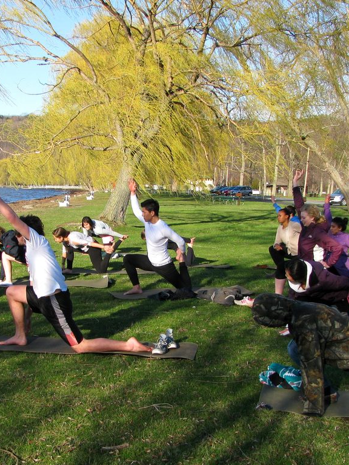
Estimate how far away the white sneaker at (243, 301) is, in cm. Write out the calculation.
Opposite edges: (234, 300), (253, 303)
Real size parallel to the image plane ≈ 30.7 cm
Size in the image = √((253 − 234)² + (303 − 300)²) = 19 px
Focal length ≈ 520 px
Depth = focal length × real size ÷ size in the image = 520 × 30.7 ÷ 19 = 840.2 cm
